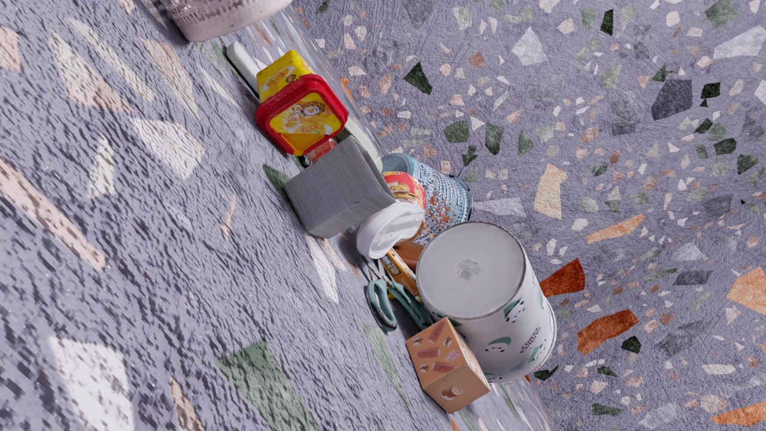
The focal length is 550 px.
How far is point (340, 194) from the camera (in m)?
0.69
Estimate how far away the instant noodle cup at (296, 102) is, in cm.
82.9
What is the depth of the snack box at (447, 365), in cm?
83.8
